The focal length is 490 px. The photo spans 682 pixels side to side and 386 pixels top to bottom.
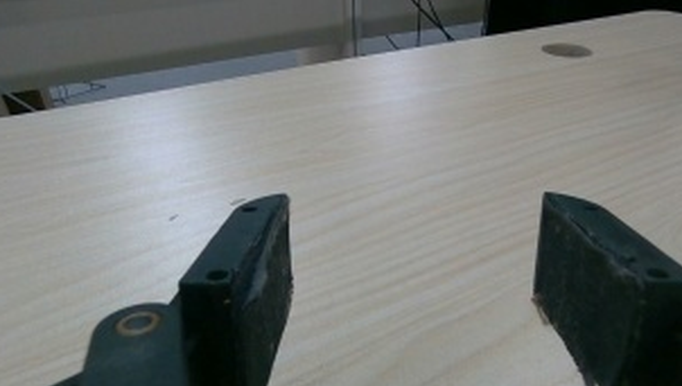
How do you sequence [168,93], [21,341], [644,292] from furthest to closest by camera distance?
[168,93]
[21,341]
[644,292]

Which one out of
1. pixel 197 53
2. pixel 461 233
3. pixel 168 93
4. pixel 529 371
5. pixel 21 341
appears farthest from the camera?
pixel 197 53

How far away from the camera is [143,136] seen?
33.7 cm

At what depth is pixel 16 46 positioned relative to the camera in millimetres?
1285

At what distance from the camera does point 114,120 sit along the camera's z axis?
0.363 metres

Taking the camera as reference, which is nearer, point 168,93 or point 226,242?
point 226,242

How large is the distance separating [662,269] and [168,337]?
0.070 meters

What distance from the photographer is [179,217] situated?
0.829ft

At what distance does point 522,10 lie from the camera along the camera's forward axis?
1.383 meters

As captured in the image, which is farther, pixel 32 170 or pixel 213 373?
pixel 32 170

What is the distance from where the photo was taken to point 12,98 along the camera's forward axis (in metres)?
1.345

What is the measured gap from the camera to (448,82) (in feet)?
1.334

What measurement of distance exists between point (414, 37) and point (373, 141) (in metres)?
1.543

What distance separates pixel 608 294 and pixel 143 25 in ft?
4.948

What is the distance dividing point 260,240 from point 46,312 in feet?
0.518

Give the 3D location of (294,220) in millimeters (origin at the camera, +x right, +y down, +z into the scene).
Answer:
(-23, 13, 246)

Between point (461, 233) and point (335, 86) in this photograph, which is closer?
point (461, 233)

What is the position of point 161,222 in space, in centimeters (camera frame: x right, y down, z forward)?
(-8.8, 1.5, 25.0)

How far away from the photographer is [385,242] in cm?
22.7

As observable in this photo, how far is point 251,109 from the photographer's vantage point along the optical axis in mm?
370

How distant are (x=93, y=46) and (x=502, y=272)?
1.428m

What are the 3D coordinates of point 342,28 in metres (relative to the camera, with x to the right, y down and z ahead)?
(0.006, -0.550, 1.639)

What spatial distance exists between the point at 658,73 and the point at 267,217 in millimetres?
447
